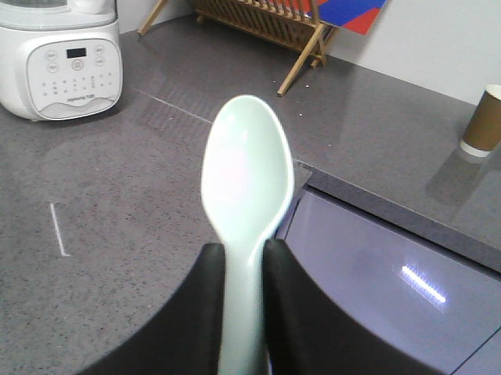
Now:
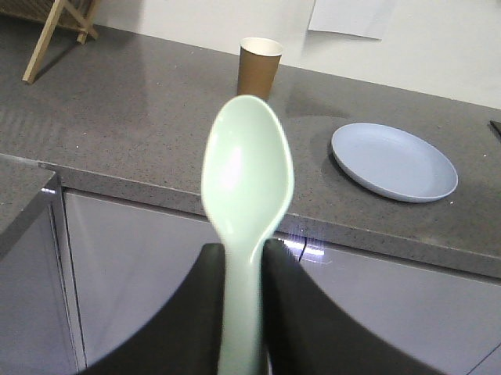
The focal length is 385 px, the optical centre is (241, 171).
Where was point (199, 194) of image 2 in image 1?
[436, 221]
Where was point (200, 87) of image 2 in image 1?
[420, 122]
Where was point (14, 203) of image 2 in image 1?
hidden
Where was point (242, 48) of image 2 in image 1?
[486, 94]
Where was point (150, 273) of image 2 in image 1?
[351, 281]
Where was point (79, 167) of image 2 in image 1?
[330, 173]
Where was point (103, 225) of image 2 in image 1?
[327, 226]
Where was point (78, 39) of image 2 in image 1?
[312, 64]
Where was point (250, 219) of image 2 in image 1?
moved
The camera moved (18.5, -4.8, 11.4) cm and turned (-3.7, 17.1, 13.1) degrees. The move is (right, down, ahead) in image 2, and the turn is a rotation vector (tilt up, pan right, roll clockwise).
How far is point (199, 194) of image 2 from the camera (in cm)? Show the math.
Match in image 1: (436, 221)
Lens distortion: small
With the camera's turn undone = (436, 221) rotated by (3.7, -17.1, -13.1) degrees = (310, 164)
Disparity in x = 310 - 199 = 111 px
Pixels from centre = 310 - 241 = 69 px
Depth = (focal length × move right - pixels from centre × move ahead) / disparity = (385 × 18.5 - 69 × 11.4) / 111 = (7122.5 - 786.6) / 111 = 6335.9 / 111 = 57.1 cm
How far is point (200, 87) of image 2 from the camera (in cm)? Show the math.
Match in image 1: (420, 122)
Lens distortion: small
With the camera's turn undone = (420, 122) rotated by (3.7, -17.1, -13.1) degrees = (279, 77)
Disparity in x = 279 - 200 = 79 px
Pixels from centre = 279 - 241 = 38 px
Depth = (focal length × move right - pixels from centre × move ahead) / disparity = (385 × 18.5 - 38 × 11.4) / 79 = (7122.5 - 433.2) / 79 = 6689.3 / 79 = 84.7 cm
